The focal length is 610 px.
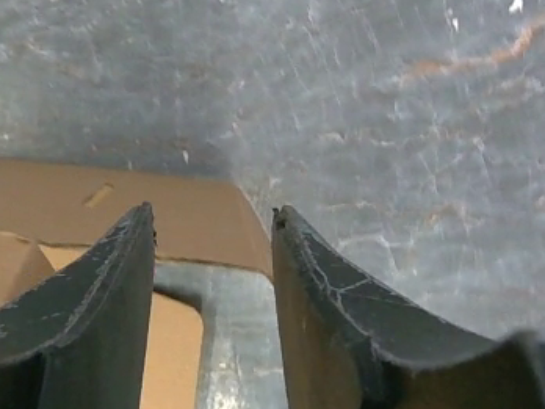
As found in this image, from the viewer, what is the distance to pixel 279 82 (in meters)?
0.352

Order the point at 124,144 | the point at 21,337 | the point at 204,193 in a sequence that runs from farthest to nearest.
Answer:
the point at 124,144, the point at 204,193, the point at 21,337

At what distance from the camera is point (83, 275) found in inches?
3.89

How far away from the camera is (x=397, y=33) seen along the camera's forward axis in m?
0.357

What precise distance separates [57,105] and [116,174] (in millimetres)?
55

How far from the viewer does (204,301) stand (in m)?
0.362

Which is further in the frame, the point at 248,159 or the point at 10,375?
the point at 248,159

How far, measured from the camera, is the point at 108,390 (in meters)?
0.083

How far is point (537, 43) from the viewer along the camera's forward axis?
368mm

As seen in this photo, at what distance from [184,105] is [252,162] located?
0.169 ft

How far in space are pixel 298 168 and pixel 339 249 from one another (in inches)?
2.12

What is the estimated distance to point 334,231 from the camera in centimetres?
36.6

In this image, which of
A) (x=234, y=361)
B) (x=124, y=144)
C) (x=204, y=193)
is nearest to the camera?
(x=204, y=193)

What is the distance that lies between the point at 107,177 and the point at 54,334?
257 millimetres

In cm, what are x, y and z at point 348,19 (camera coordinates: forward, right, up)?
(35.2, 4.4, 10.8)

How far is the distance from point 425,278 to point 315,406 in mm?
300

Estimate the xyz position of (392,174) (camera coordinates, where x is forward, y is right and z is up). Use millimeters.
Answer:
(366, 70, 18)

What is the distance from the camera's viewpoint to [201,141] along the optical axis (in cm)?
35.0

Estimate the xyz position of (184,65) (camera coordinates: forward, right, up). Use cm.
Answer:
(34.4, -5.1, 8.0)

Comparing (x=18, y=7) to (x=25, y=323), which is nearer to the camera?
(x=25, y=323)

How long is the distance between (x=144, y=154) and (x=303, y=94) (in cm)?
9.8

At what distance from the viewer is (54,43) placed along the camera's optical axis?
33.3 cm

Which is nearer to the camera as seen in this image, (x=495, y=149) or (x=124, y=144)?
(x=124, y=144)
